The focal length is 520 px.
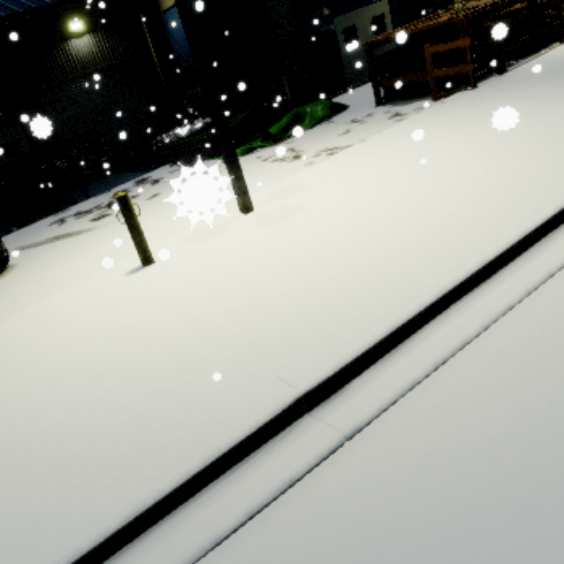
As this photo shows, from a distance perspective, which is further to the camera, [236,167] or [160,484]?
[236,167]

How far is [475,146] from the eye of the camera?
8.76m

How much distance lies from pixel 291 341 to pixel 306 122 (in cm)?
1247

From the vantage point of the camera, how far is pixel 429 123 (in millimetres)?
11082

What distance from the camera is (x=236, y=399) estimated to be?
13.8 ft

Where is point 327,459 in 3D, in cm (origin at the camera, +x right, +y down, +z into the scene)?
(30, 128, 378)

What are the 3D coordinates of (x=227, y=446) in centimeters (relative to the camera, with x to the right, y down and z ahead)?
(-42, 119, 370)

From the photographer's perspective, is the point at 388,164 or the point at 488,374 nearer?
the point at 488,374

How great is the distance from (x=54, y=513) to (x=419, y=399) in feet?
9.28

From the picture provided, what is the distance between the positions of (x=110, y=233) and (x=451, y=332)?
331 inches

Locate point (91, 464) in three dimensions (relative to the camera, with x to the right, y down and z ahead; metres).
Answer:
(-1.50, 1.44, 3.85)

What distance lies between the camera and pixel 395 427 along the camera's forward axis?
3.93m

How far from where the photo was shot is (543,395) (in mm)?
3894

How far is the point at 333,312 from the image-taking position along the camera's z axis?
5.08 m

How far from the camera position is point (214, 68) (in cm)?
2164

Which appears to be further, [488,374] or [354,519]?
[488,374]

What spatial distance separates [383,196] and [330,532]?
17.9 ft

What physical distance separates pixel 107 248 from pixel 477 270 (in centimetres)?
725

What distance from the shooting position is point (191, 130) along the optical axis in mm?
21466

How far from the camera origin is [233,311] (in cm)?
567

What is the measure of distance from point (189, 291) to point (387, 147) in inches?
220

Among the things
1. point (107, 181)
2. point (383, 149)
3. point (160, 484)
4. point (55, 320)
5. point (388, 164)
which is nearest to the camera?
point (160, 484)

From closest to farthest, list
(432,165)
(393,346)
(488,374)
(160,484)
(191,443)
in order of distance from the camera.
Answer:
(160,484), (191,443), (488,374), (393,346), (432,165)
